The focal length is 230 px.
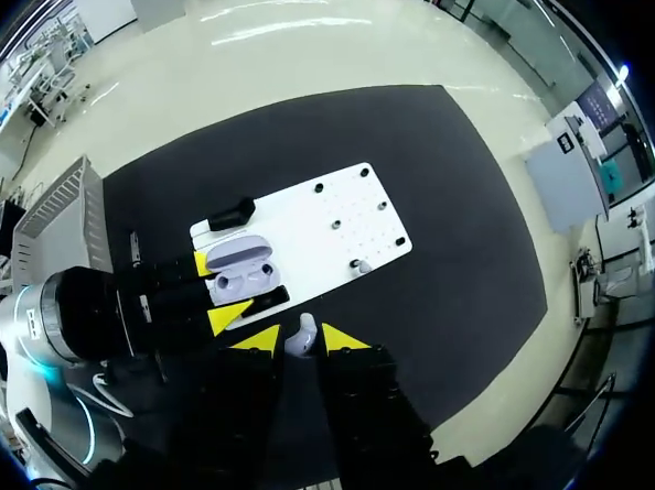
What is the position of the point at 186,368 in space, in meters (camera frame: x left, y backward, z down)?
(0.194, -0.251, 0.177)

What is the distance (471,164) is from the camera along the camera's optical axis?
424 millimetres

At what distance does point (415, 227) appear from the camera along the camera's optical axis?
1.176ft

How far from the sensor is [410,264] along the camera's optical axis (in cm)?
34.2

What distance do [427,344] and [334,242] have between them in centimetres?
21.7

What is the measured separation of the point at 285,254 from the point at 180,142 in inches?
11.12

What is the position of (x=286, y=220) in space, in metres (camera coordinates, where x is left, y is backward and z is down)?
(0.057, -0.319, -0.034)

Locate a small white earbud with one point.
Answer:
[301, 337]

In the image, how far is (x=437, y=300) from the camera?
33.8 cm

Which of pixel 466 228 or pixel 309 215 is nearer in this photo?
pixel 309 215

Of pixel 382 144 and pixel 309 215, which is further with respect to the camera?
pixel 382 144

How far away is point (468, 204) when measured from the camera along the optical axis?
0.394 metres

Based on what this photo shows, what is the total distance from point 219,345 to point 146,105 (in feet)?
1.744

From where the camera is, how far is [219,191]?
12.51 inches

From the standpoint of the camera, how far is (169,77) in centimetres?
36.2

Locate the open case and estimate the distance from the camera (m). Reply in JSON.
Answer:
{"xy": [242, 269], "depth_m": 0.156}

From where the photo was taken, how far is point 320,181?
0.341 metres

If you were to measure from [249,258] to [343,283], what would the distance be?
0.587ft
